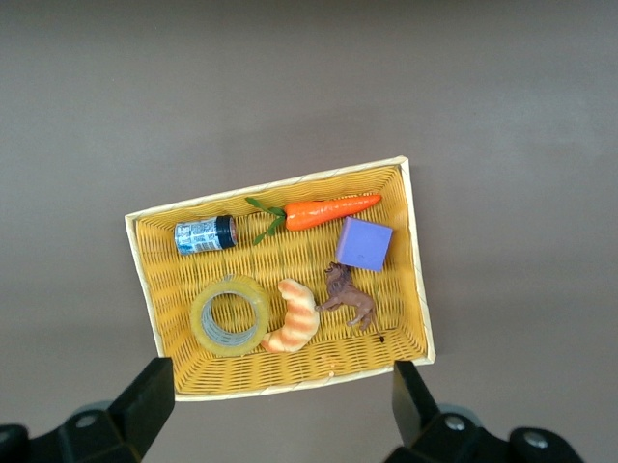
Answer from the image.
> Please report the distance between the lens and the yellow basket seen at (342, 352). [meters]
approximately 0.558 m
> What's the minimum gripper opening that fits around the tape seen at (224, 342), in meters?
approximately 0.110 m
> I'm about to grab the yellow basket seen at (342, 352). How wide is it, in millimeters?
approximately 384 mm
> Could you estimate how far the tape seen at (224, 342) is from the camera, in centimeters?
approximately 53.8 cm
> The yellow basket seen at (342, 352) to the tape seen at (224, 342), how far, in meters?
approximately 0.174 m
